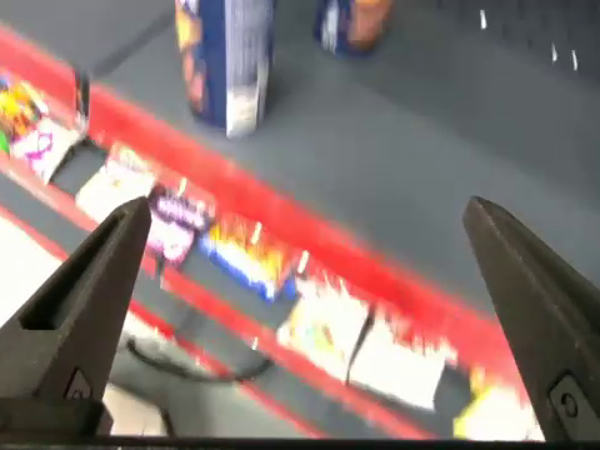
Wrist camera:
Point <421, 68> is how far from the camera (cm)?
About 39.5 centimetres.
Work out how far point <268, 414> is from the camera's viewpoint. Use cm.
About 107.2 centimetres.
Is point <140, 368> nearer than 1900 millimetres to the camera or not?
Yes.
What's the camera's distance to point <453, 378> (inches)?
About 27.0 inches.
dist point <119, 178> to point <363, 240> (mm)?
About 591 millimetres.
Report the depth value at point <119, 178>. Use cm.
About 73.9 centimetres.
